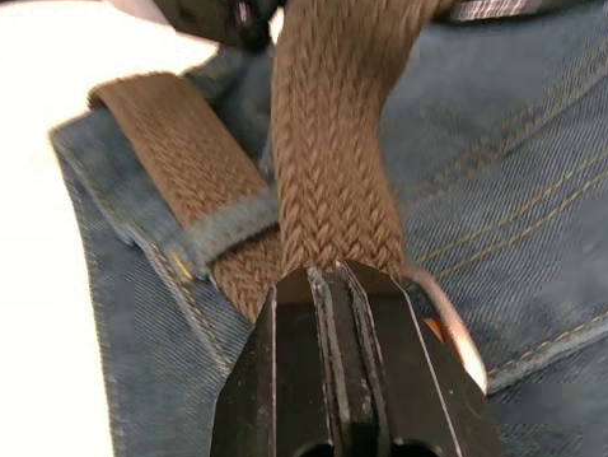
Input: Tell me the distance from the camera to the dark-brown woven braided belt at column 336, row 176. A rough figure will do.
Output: 10 cm.
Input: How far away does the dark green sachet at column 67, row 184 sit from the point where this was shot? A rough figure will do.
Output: No dark green sachet in view, so I can't say.
